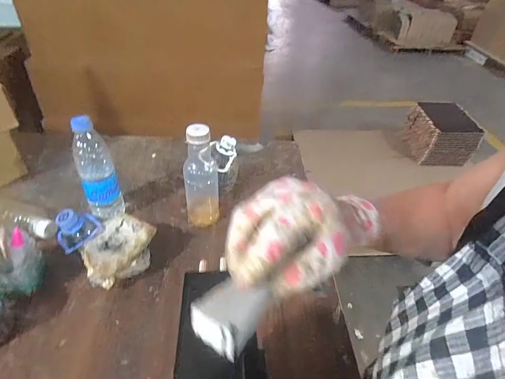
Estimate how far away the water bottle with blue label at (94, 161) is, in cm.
60.0
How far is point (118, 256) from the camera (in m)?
0.506
